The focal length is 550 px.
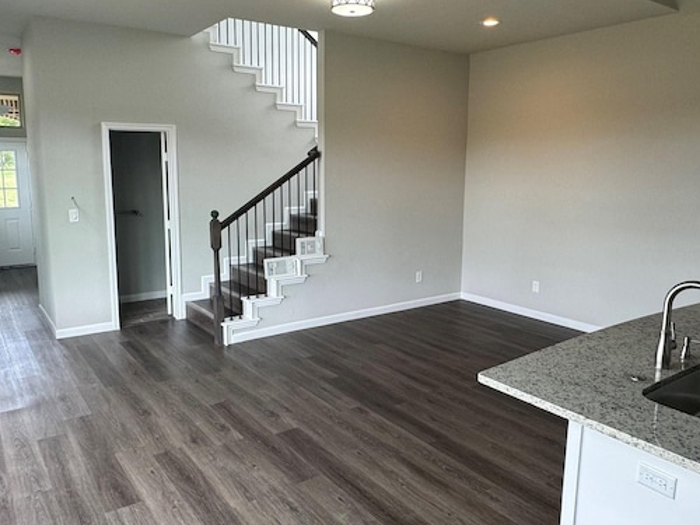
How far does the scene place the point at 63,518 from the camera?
2611mm

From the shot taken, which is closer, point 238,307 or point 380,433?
point 380,433

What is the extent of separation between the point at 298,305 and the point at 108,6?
3.11 m

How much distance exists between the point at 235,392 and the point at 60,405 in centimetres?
118

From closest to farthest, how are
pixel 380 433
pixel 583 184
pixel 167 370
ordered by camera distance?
1. pixel 380 433
2. pixel 167 370
3. pixel 583 184

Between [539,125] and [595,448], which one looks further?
[539,125]

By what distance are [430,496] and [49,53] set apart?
4733mm

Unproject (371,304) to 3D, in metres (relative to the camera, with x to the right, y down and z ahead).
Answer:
(0.24, 0.46, 6.04)

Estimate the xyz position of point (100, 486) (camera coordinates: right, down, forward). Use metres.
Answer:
(-1.29, 1.15, 2.86)

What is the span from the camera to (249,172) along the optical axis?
20.2 feet

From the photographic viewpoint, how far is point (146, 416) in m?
3.64

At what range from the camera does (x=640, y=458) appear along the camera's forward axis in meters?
1.55

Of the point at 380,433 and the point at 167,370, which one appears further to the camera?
the point at 167,370

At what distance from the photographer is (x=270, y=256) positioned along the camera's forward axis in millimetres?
5891

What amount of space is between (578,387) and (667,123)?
12.4 feet

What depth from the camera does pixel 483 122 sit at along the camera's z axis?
623cm

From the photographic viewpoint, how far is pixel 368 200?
5786 millimetres

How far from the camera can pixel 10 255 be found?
8.79 metres

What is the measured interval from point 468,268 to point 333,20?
10.9ft

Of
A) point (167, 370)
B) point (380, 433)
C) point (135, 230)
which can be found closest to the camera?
point (380, 433)

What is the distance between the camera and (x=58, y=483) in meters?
2.89

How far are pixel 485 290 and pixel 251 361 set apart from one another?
122 inches

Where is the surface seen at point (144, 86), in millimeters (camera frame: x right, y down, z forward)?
(-2014, -1734, 5315)
